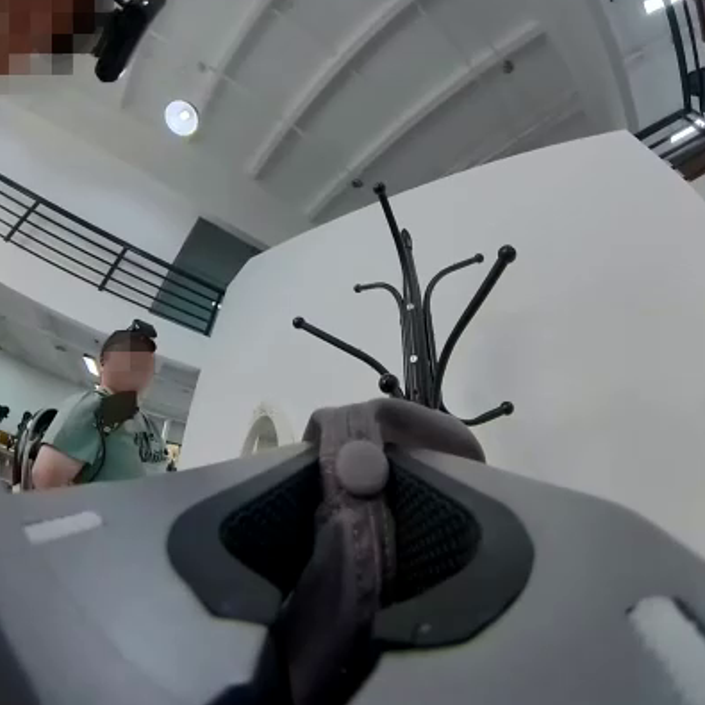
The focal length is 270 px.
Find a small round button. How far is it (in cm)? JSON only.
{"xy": [363, 468], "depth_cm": 7.2}
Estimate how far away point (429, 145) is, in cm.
406.0
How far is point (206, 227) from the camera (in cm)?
433.1
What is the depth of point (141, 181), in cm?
361.0
